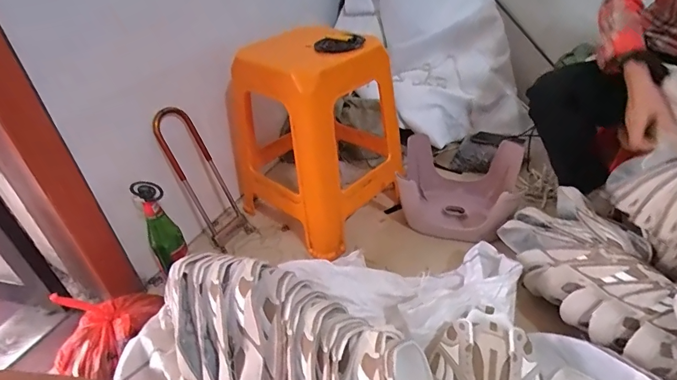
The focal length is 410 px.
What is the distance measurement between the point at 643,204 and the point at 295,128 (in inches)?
27.97

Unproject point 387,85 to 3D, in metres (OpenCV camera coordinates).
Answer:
(0.121, -0.259, 1.003)

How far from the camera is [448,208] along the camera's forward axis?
109.0 cm

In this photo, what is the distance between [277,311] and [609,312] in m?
0.56

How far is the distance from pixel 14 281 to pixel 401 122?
42.31 inches

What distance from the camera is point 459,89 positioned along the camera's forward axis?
4.496ft

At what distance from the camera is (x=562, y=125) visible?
2.972ft

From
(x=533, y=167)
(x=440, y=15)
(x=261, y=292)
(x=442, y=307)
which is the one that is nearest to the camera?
(x=261, y=292)

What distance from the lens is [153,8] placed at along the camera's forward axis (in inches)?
13.74

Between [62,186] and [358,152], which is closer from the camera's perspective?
[62,186]

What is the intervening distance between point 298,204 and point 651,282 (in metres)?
0.70

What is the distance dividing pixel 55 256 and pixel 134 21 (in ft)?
2.54

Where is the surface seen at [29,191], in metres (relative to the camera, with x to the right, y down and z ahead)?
(-0.593, 0.004, 0.782)

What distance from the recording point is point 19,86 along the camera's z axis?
0.60 meters

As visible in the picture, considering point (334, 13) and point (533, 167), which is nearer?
point (533, 167)

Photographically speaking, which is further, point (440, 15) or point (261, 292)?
point (440, 15)

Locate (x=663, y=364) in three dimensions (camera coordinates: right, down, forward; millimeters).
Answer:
(517, 277, 648)

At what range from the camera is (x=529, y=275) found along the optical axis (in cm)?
84.2

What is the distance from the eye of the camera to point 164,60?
2.438 ft

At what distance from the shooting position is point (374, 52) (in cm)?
88.7

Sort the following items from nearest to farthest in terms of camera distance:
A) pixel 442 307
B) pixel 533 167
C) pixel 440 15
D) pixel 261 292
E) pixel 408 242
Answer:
pixel 261 292 → pixel 442 307 → pixel 408 242 → pixel 533 167 → pixel 440 15

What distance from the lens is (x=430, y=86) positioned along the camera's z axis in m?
1.34

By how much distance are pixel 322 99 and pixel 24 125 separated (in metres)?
0.52
